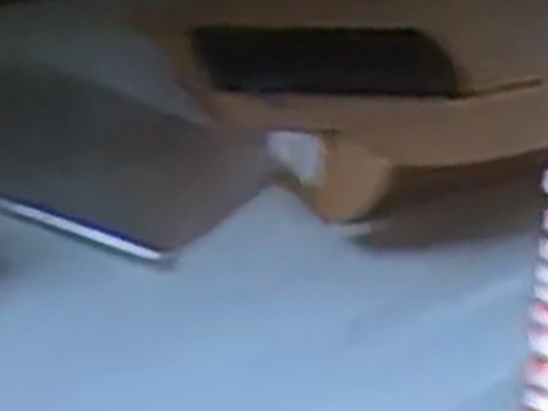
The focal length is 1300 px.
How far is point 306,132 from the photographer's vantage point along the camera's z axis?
0.807m

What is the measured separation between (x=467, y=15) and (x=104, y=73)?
0.395 meters

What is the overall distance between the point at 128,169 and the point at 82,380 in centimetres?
25.2

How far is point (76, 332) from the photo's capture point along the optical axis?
2.408ft

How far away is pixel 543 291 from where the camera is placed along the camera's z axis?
0.472m

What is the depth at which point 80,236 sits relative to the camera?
0.776m

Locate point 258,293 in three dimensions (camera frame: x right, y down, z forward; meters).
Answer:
(-0.009, 0.053, 0.780)

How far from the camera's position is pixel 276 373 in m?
0.732

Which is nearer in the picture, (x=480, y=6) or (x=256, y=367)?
(x=256, y=367)

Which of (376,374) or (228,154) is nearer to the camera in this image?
(376,374)

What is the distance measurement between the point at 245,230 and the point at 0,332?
18.1 cm

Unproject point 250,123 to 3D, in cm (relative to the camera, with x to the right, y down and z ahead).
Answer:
(-1.5, -5.4, 85.3)

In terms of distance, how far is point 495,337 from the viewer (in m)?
0.712

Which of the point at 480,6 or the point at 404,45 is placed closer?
the point at 404,45

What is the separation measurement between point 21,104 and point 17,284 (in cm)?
25.1

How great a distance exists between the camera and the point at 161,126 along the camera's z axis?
910mm

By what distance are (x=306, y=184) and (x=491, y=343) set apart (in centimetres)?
18.1

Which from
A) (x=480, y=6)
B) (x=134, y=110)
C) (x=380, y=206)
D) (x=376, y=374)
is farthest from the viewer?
(x=480, y=6)

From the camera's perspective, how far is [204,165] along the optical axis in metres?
0.897

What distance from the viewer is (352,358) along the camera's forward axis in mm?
728

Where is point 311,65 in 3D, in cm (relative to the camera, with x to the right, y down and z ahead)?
(2.7, -10.1, 93.6)

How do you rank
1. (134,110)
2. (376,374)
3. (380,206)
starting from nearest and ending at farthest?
(376,374) → (380,206) → (134,110)

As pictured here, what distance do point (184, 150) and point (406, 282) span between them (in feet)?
0.686
